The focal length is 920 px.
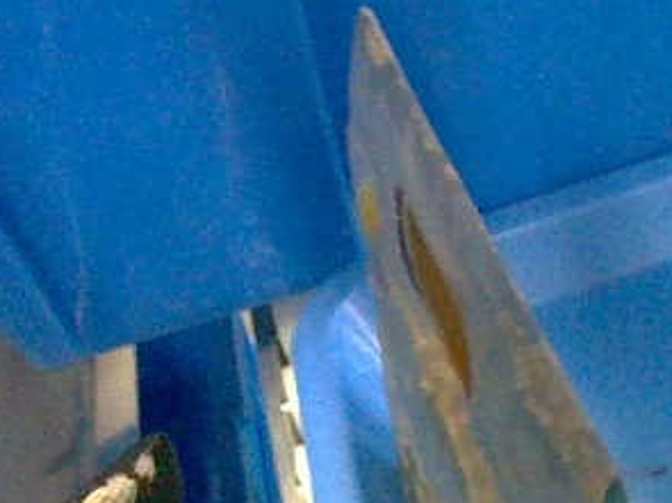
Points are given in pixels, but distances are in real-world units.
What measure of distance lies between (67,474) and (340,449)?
0.095 m

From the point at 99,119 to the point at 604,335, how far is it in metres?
0.171

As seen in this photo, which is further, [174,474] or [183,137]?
[183,137]

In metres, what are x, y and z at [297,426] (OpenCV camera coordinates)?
(-0.012, 0.058, 0.310)

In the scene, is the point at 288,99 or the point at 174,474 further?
the point at 288,99

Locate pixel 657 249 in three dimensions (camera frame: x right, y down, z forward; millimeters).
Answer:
(115, -1, 320)

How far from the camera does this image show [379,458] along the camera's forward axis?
0.276 meters

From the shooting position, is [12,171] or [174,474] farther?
[12,171]

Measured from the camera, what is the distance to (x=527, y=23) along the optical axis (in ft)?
0.908

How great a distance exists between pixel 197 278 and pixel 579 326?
13.0cm

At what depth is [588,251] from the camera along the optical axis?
12.53 inches

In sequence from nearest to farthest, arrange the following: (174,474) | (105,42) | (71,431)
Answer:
(174,474) < (105,42) < (71,431)

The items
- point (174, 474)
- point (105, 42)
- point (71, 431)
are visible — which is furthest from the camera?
point (71, 431)

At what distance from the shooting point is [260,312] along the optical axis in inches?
13.80

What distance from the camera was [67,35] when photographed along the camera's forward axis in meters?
0.251

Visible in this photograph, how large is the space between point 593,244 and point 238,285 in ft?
0.407

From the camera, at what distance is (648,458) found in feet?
0.870

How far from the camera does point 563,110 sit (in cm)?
30.4

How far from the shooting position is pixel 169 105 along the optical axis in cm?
27.0

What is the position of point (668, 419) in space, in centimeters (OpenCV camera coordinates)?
(10.3, 5.2, 27.3)

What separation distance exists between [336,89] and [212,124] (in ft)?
0.122

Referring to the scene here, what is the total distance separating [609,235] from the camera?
31.8 centimetres
